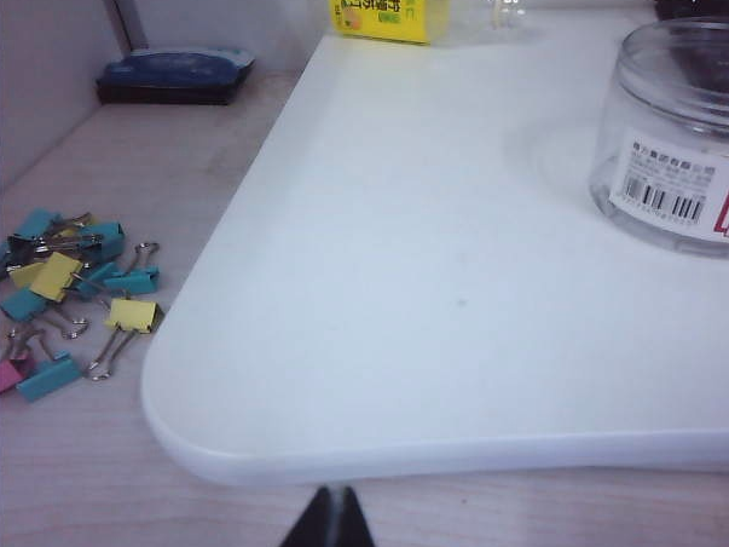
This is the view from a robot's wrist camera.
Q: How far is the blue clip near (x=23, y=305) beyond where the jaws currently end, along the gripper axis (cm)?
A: approx. 18.5 cm
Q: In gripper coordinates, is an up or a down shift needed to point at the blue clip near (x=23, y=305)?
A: down
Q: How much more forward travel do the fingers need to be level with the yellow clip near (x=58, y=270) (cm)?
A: approx. 20.3 cm
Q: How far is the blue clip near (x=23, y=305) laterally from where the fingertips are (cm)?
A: left: 18.9 cm
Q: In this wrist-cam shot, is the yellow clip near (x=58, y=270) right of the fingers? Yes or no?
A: no
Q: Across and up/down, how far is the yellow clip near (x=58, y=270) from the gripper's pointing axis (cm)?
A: left: 17.6 cm; down: 6.2 cm
